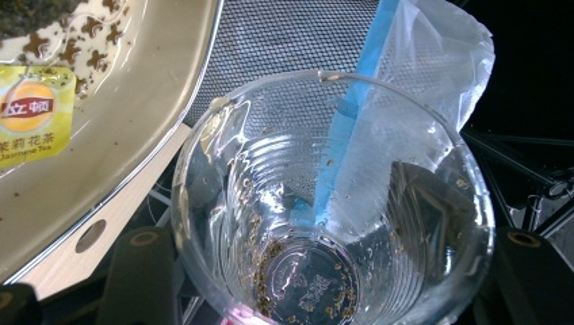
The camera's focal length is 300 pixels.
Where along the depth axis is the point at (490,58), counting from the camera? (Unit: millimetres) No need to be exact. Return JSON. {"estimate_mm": 226}
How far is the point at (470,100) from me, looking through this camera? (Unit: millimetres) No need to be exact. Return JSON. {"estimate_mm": 224}
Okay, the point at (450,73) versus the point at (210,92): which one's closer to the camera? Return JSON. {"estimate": "point at (450,73)"}
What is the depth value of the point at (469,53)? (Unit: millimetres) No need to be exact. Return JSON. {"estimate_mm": 224}
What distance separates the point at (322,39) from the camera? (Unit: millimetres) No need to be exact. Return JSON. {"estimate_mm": 226}
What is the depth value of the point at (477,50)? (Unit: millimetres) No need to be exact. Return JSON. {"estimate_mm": 225}
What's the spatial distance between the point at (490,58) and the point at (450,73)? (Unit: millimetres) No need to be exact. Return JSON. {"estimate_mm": 35}
